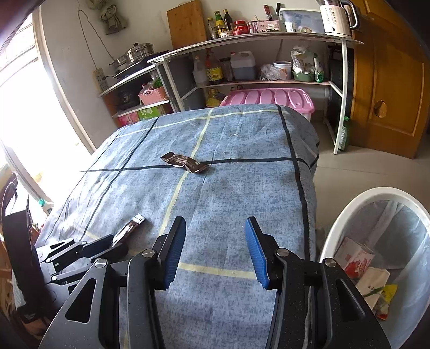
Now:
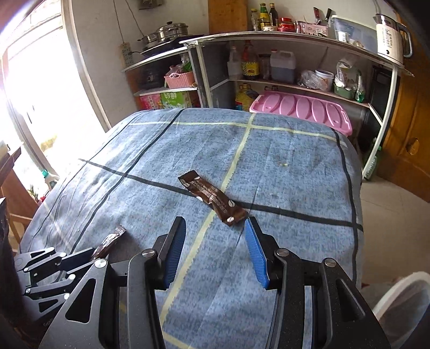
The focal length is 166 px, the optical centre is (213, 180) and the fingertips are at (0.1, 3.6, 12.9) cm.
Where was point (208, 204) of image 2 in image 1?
[182, 167]
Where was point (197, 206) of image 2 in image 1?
[175, 171]
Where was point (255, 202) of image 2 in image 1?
[214, 159]
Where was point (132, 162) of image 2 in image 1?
[126, 160]
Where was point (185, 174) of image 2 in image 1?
[165, 154]
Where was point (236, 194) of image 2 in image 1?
[200, 158]
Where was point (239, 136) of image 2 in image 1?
[201, 125]
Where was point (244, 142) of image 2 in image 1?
[205, 128]
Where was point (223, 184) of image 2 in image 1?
[191, 154]
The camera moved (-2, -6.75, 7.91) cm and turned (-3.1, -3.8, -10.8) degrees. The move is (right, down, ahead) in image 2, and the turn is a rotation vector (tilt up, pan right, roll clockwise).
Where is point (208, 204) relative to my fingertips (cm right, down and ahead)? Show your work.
Match in image 1: (182, 167)
Lens distortion: small
Without the rotation = (182, 167) rotated by (3.1, 3.8, 10.8) degrees = (197, 154)
Disparity in y = 154 - 204 = -50 px
Pixels from centre = 154 - 180 = -26 px
Depth = (focal length × move down - pixels from centre × move ahead) / disparity = (166 × (-6.75) - (-26) × 7.91) / (-50) = (-1120.5 - (-205.66)) / (-50) = -914.84 / (-50) = 18.3 cm
Right of the camera = (x - centre x) × depth / focal length = (208 - 213) × 18.3 / 166 = -0.6 cm
Down from the camera = (y - centre y) × depth / focal length = (204 - 180) × 18.3 / 166 = 2.6 cm
From the fingertips = (right, down, depth) - fingertips = (-0.6, 2.6, 18.3) - (0.1, 3.6, 12.9) = (-0.7, -1.0, 5.4) cm
Between the fingers? no
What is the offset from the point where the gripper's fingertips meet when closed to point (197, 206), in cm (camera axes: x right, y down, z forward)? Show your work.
Match in image 1: (175, 171)
Lens distortion: small
Without the rotation = (175, 171) rotated by (3.1, 3.8, 10.8) degrees = (189, 156)
Disparity in y = 156 - 206 = -50 px
Pixels from centre = 156 - 180 = -24 px
Depth = (focal length × move down - pixels from centre × move ahead) / disparity = (166 × (-6.75) - (-24) × 7.91) / (-50) = (-1120.5 - (-189.84)) / (-50) = -930.66 / (-50) = 18.6 cm
Right of the camera = (x - centre x) × depth / focal length = (197 - 213) × 18.6 / 166 = -1.8 cm
Down from the camera = (y - centre y) × depth / focal length = (206 - 180) × 18.6 / 166 = 2.9 cm
From the fingertips = (right, down, depth) - fingertips = (-1.8, 2.9, 18.6) - (0.1, 3.6, 12.9) = (-1.9, -0.7, 5.7) cm
Between the fingers? no
